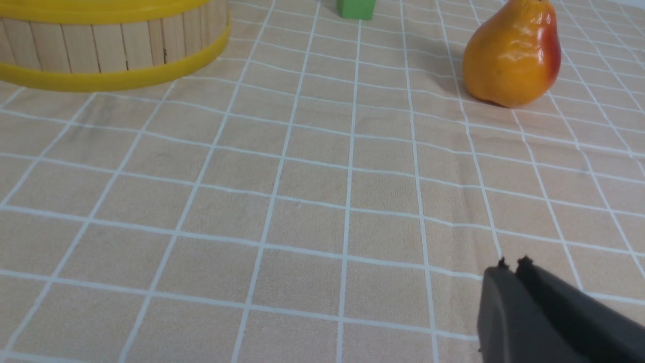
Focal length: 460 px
> How do the spot at (x=332, y=196) and the spot at (x=201, y=296) compare, which is closer to the camera?
the spot at (x=201, y=296)
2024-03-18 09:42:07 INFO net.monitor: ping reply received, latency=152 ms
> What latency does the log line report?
The log line reports a latency of 152 ms.
> does the steamer located at (x=116, y=46) sit closer to the lens than the spot at (x=408, y=21) does
Yes or no?
yes
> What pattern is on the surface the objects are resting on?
It has a grid of pale lines on a light brown background.
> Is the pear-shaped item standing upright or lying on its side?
Standing upright
> So how far away from us is the spot at (x=1, y=323) in this picture? I need it in millimeters.
about 211 mm
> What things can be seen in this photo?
A yellow-rimmed round container, a green object, a yellow-orange pear-shaped item, a grid-lined surface and a dark gripper tip
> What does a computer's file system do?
It organises how files are stored, named and found on a storage device.
